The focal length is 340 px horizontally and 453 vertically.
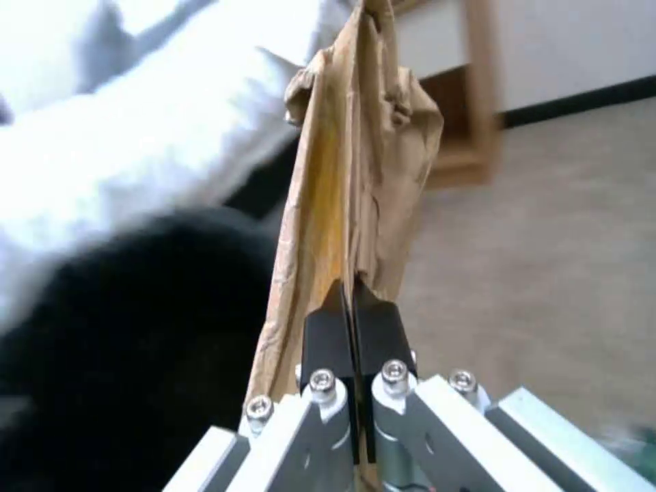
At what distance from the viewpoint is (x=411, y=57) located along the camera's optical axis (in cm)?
93.6

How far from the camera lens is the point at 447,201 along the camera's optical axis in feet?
3.415

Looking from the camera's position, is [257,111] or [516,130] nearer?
[257,111]

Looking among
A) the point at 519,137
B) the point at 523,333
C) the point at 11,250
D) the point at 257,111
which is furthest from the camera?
the point at 519,137

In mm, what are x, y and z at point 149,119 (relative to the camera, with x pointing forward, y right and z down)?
(610, -326, -168)

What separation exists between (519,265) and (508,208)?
0.200m

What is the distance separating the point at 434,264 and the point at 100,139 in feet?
2.392

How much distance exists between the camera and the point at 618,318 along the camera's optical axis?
55.2cm

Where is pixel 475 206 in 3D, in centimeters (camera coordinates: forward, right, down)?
(96.3, 42.0, -7.8)

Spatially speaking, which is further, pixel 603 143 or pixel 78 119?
pixel 603 143

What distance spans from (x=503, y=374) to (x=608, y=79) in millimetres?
858

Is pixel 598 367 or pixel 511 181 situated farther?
pixel 511 181

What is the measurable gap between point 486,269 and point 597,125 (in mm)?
578

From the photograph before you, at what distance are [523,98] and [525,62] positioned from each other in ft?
0.280

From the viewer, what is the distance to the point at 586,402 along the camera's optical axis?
1.581ft

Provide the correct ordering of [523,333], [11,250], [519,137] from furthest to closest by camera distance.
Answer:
[519,137]
[523,333]
[11,250]

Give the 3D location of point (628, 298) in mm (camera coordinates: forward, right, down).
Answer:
(571, 512, 72)

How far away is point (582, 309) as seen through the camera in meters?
0.590

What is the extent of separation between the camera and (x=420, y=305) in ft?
2.526

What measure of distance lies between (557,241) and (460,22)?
1.508ft

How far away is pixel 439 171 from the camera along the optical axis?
106.7cm

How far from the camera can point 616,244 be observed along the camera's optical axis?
0.660m

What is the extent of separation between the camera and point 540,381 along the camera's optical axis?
20.92 inches
